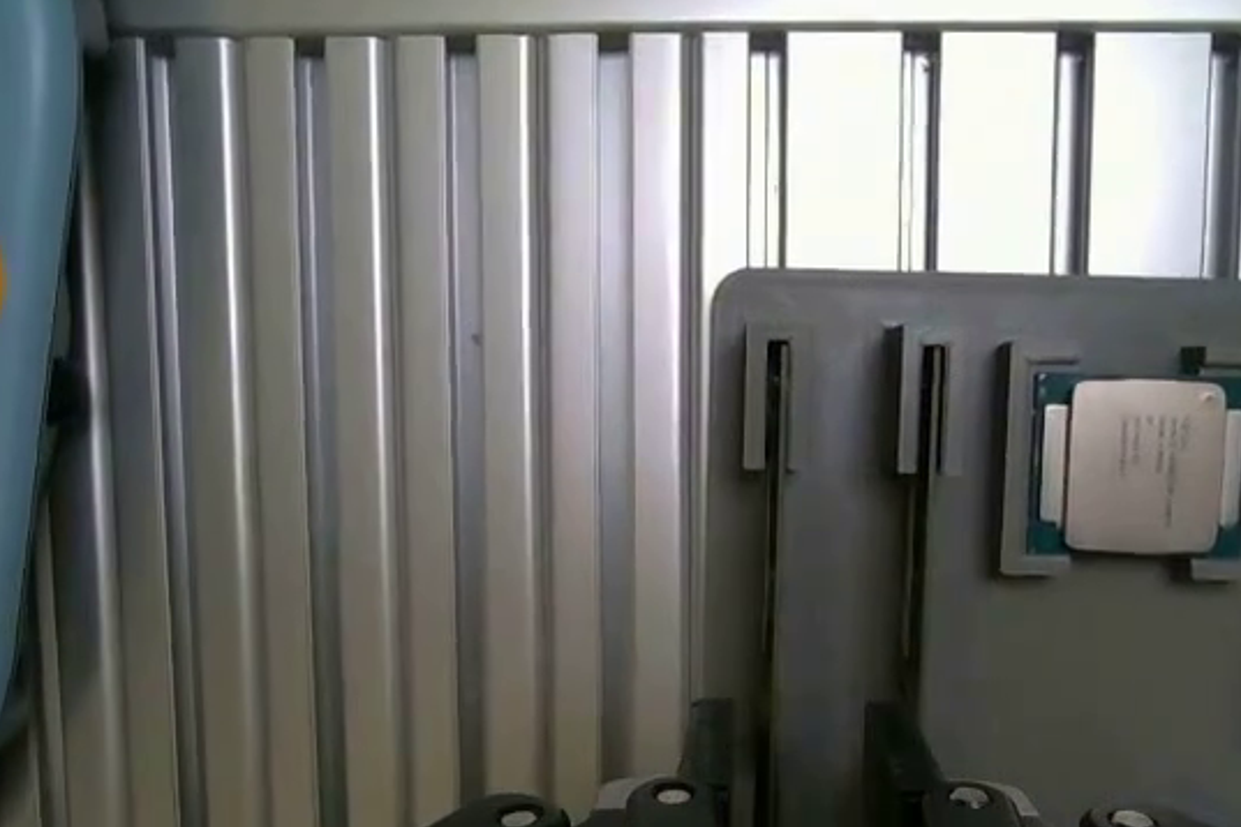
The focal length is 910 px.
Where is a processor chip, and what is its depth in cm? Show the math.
Location: (1147, 440)
Opposite edges: (1141, 552), (1149, 379)
Span in the image = sqrt((1149 - 1141)^2 + (552 - 379)^2) = 173 px
Physical span ≈ 4.2 cm
Distance = focal length * physical span / span in the image = 910 * 4.2 / 173 = 22.1 cm
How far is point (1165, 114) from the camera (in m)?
0.236
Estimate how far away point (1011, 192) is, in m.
0.238
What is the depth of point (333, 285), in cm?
24.5
